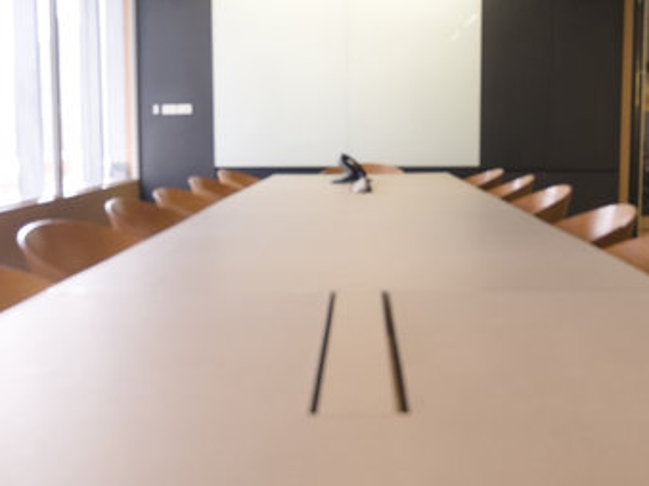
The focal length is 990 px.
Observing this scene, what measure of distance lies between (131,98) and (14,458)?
8.76m

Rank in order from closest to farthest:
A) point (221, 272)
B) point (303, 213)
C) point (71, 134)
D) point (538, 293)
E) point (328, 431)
point (328, 431)
point (538, 293)
point (221, 272)
point (303, 213)
point (71, 134)

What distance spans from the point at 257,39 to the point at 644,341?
27.3 ft

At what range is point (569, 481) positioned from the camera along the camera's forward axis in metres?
0.88

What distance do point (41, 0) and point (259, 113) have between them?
2901 millimetres

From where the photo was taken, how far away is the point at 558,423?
106cm

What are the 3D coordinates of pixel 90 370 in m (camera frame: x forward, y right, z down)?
(1.36, -0.32, 0.17)

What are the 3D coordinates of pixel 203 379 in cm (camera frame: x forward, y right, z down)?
(129, -16, 18)

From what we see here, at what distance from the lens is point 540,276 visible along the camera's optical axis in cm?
217

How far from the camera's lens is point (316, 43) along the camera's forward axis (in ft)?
31.0

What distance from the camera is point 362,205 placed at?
435 cm

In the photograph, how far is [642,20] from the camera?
927 cm

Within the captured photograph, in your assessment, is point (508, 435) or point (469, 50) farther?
point (469, 50)

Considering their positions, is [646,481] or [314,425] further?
[314,425]

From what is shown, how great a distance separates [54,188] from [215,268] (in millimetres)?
5396

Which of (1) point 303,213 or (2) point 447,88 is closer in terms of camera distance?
(1) point 303,213

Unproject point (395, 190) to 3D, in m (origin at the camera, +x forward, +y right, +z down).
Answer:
(5.39, 0.39, -0.29)

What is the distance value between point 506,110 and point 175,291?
7806 millimetres

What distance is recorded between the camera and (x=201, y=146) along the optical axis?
959cm

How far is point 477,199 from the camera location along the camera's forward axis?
4.56 metres

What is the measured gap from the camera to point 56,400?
1.20m

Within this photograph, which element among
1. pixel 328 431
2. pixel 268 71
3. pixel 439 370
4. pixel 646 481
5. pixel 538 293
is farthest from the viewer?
pixel 268 71

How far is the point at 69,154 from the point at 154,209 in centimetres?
380
